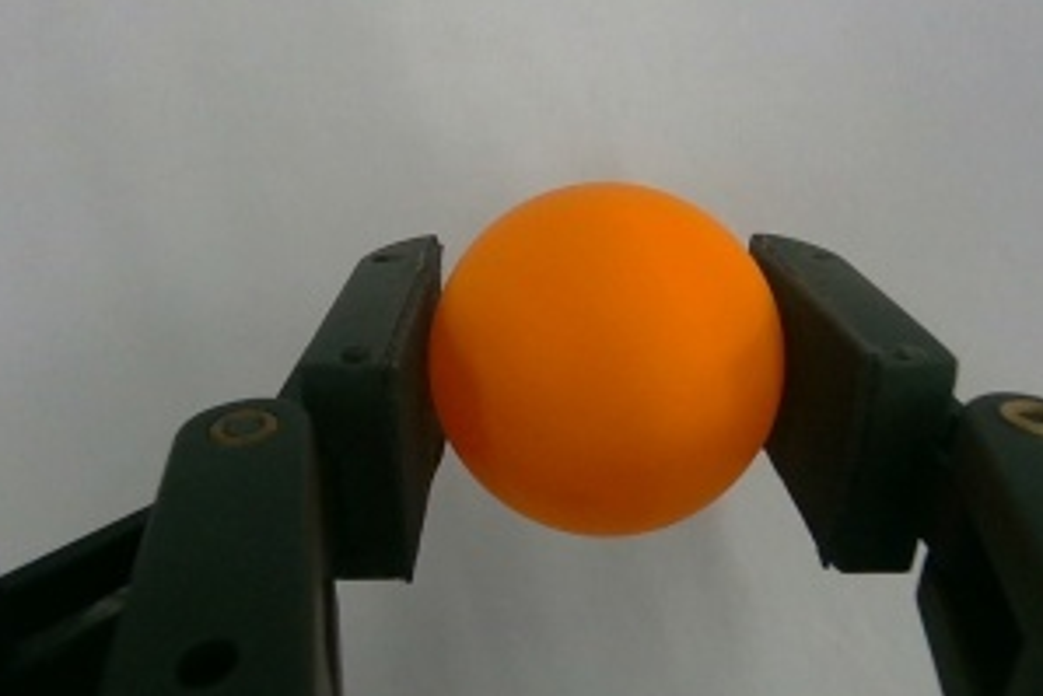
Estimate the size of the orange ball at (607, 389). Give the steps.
Physical size: about 4.2 cm
Edges: (607, 183), (607, 533)
Apparent size = 533 - 183 = 350 px
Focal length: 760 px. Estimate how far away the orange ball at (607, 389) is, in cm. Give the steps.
Depth = focal length * physical size / apparent size = 760 * 4.2 / 350 = 9.1 cm
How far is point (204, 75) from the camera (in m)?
0.15
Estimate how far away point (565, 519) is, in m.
0.09
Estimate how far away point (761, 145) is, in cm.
14.7
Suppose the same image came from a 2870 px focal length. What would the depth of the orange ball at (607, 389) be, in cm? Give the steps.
Depth = focal length * physical size / apparent size = 2870 * 4.2 / 350 = 34.4 cm
